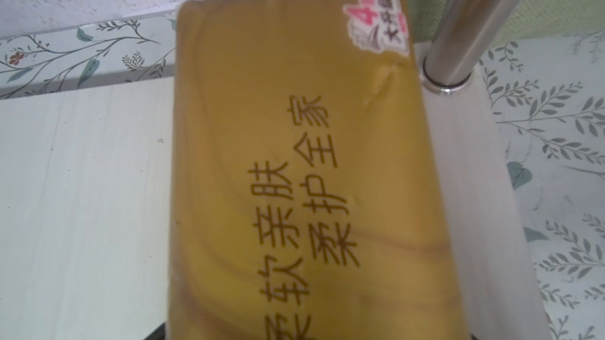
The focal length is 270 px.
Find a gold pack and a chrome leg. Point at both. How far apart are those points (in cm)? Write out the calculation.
Gold pack: pixel (294, 200), depth ≈ 6.3 cm
Chrome leg: pixel (466, 13), depth ≈ 11.6 cm
Offset across the image ≈ 10.2 cm
Depth offset = 11.6 − 6.3 = 5.3 cm
Distance = √(offset across the image² + depth offset²) = √(10.2² + 5.3²) = 11.5 cm
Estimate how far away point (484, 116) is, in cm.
14.8
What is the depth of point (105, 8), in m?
0.310
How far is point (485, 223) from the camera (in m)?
0.133
